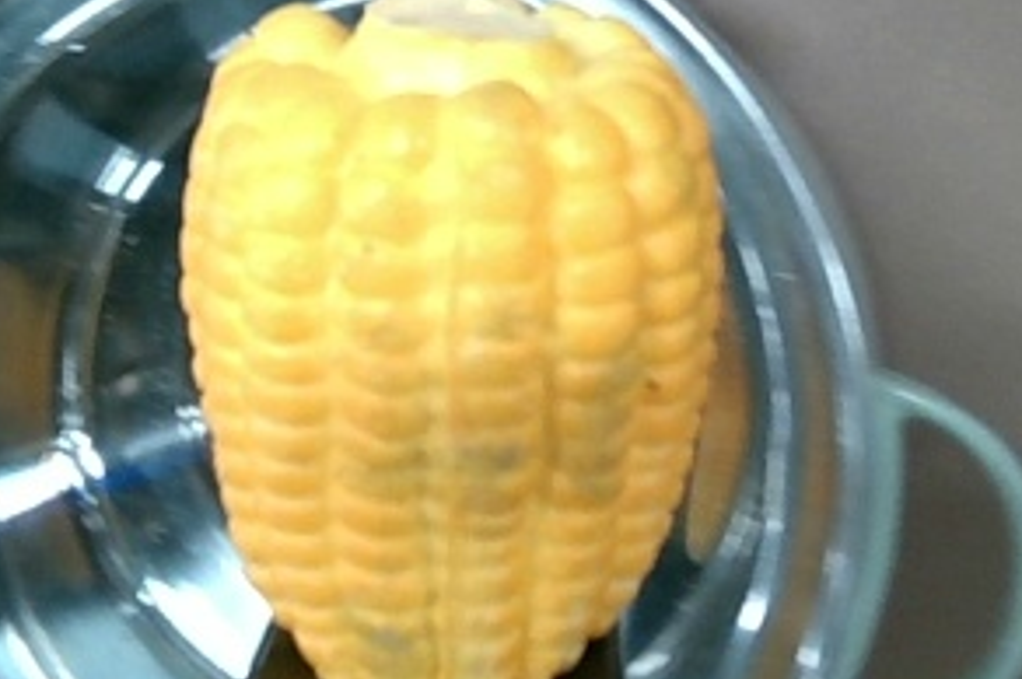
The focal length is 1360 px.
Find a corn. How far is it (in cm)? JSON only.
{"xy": [449, 211], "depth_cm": 11.7}
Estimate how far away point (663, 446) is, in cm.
13.0
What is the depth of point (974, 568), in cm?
37.6
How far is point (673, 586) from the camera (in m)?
0.29
